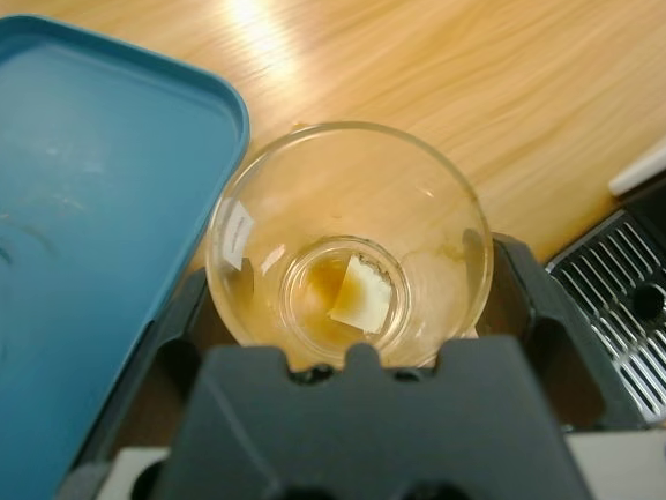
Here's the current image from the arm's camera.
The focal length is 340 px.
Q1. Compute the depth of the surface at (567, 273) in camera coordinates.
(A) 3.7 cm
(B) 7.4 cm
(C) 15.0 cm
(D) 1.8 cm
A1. (C)

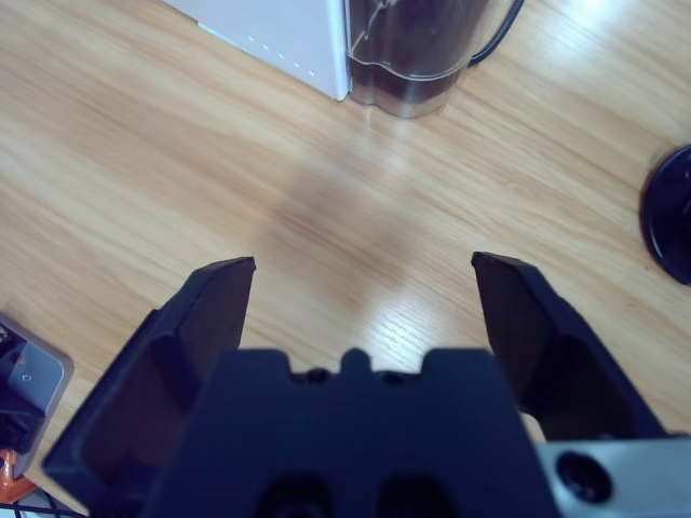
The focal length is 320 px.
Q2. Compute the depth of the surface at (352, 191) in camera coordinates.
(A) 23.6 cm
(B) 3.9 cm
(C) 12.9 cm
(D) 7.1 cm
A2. (A)

